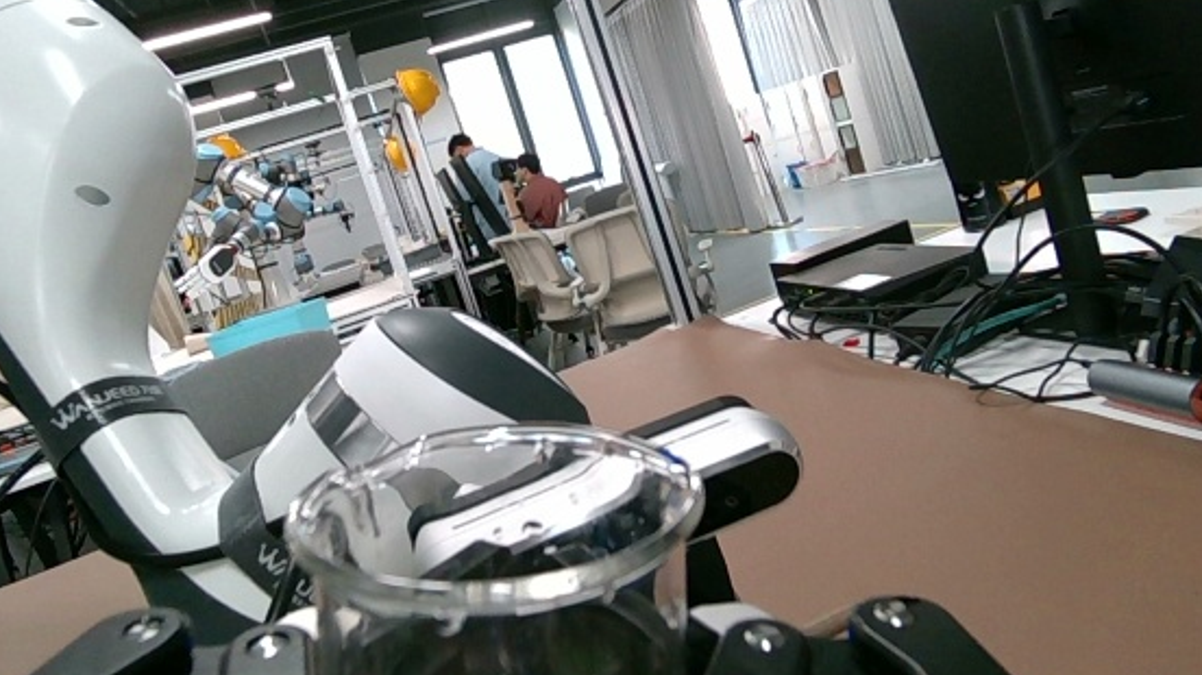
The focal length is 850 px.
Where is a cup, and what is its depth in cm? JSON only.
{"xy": [467, 660], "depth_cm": 9.2}
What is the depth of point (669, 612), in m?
0.105
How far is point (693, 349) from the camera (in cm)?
119.3
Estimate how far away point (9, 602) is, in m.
1.049
